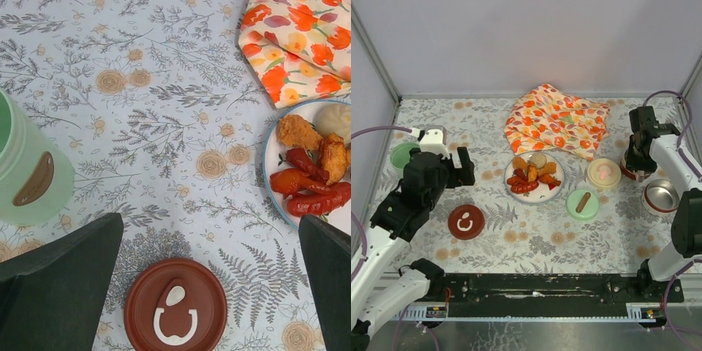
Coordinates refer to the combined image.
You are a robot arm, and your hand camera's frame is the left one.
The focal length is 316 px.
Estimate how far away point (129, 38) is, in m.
0.46
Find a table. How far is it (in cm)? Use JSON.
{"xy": [196, 110], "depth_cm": 43.9}
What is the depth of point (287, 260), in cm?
39.5
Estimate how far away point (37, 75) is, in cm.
42.2
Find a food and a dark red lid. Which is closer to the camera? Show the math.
Food: at (332, 156), depth ≈ 40.5 cm
Dark red lid: at (175, 302), depth ≈ 34.5 cm
Depths: 34.5 < 40.5
Closer to the camera: dark red lid
